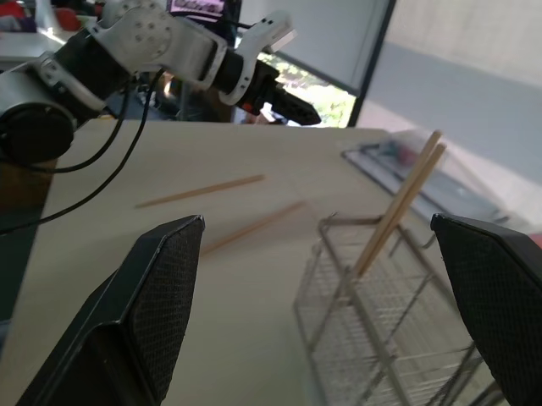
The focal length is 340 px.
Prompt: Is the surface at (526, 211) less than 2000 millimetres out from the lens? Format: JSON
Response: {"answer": true}

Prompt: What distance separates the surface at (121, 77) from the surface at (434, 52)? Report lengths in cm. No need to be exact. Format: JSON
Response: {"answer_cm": 87}

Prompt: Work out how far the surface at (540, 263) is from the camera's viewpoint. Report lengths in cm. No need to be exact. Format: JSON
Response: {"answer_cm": 7}

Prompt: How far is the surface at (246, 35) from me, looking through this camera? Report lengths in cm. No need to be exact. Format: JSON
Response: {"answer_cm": 39}

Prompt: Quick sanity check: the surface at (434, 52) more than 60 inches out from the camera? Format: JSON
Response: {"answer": false}

